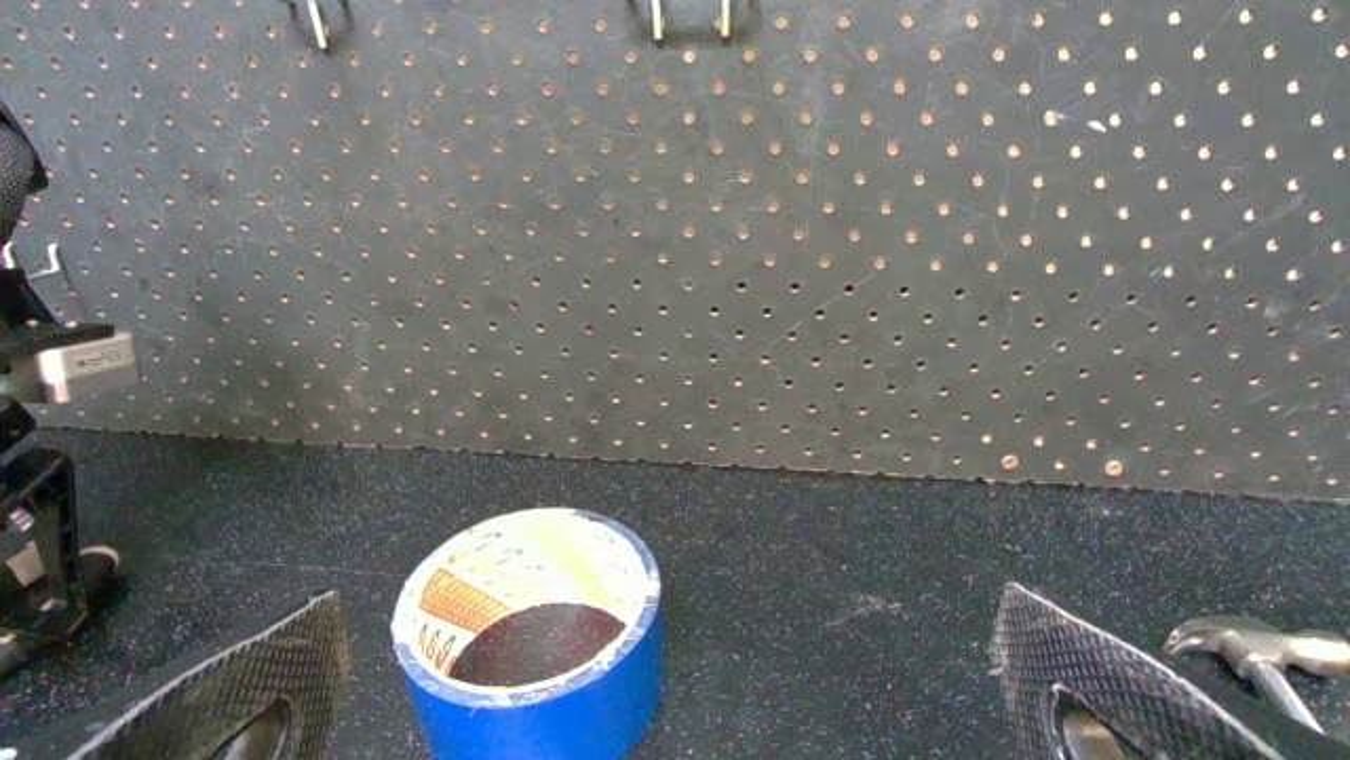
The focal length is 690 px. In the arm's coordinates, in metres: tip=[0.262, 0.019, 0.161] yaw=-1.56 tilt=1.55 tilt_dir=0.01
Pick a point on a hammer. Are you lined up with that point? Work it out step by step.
Hammer: pixel (1258, 651)
Going straight down, the gripper lands: below the image
Offset right in the image ≈ 0.217 m
Offset up in the image ≈ 0.107 m
Image right, in the arm's axes = (cos(yaw), sin(yaw)) = (cos(-1.56), sin(-1.56)) = (0.011, -1.000)
Image up, in the arm's axes = (-sin(yaw), cos(yaw)) = (1.000, 0.011)
Move = offset right × image right + offset up × image up = 0.217 × (0.011, -1.000) + 0.107 × (1.000, 0.011) = (0.109, -0.216) m
New position = tip + move = (0.262, 0.019) + (0.109, -0.216) = (0.371, -0.197) m
Length of the move = √(0.109² + (-0.216)²) = 0.242 m
Lined up (within 0.02 m)? 0.242 ≥ 0.02, so no
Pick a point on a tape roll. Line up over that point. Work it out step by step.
Tape roll: pixel (528, 613)
Going straight down, the gripper lands: below the image
Offset right in the image ≈ -0.065 m
Offset up in the image ≈ 0.133 m
Image right, in the arm's axes = (cos(yaw), sin(yaw)) = (cos(-1.56), sin(-1.56)) = (0.011, -1.000)
Image up, in the arm's axes = (-sin(yaw), cos(yaw)) = (1.000, 0.011)
Move = offset right × image right + offset up × image up = -0.065 × (0.011, -1.000) + 0.133 × (1.000, 0.011) = (0.132, 0.066) m
New position = tip + move = (0.262, 0.019) + (0.132, 0.066) = (0.394, 0.085) m
Length of the move = √(0.132² + 0.066²) = 0.148 m
Lined up already (within 0.02 m)? 0.148 ≥ 0.02, so no
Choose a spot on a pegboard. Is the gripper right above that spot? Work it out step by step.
Pegboard: pixel (908, 239)
Going straight down, the gripper lands: below the image
Offset right in the image ≈ 0.104 m
Offset up in the image ≈ 0.236 m
Image right, in the arm's axes = (cos(yaw), sin(yaw)) = (cos(-1.56), sin(-1.56)) = (0.011, -1.000)
Image up, in the arm's axes = (-sin(yaw), cos(yaw)) = (1.000, 0.011)
Move = offset right × image right + offset up × image up = 0.104 × (0.011, -1.000) + 0.236 × (1.000, 0.011) = (0.237, -0.101) m
New position = tip + move = (0.262, 0.019) + (0.237, -0.101) = (0.499, -0.082) m
Length of the move = √(0.237² + (-0.101)²) = 0.258 m
Lined up (within 0.02 m)? 0.258 ≥ 0.02, so no
